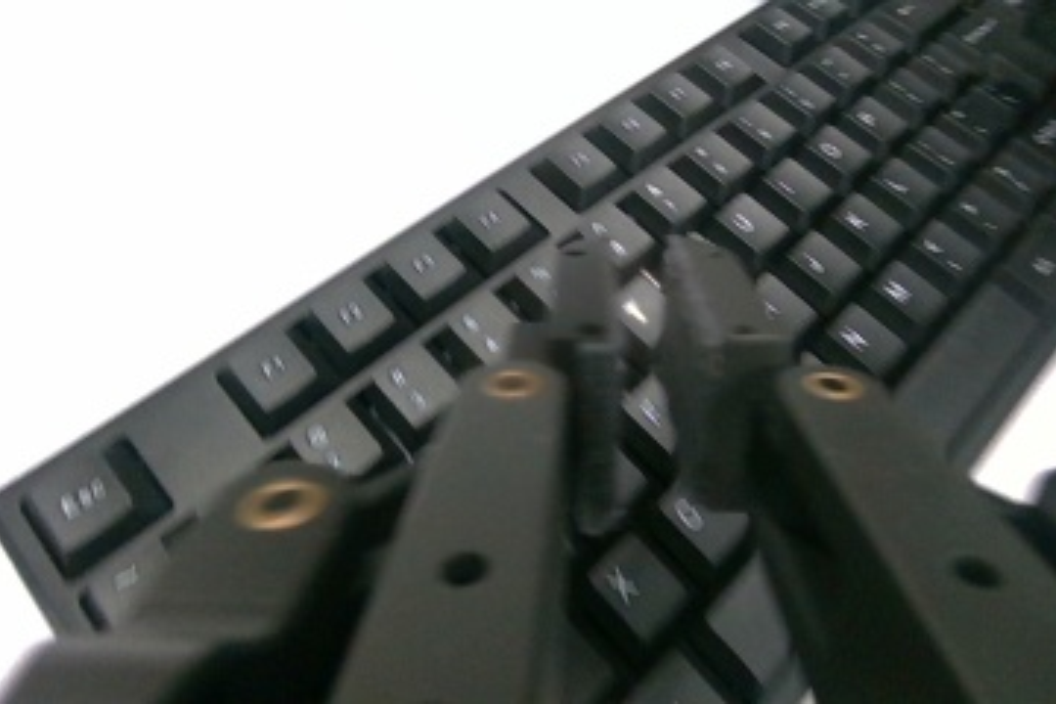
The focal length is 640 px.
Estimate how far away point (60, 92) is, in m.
0.183
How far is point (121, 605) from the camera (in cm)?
10.4
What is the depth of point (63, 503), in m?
0.111
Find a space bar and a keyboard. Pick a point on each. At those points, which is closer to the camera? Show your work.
Space bar: at (951, 376), depth ~ 14.2 cm
Keyboard: at (869, 145), depth ~ 17.3 cm
Compare the depths: 14.2 < 17.3
Closer: space bar
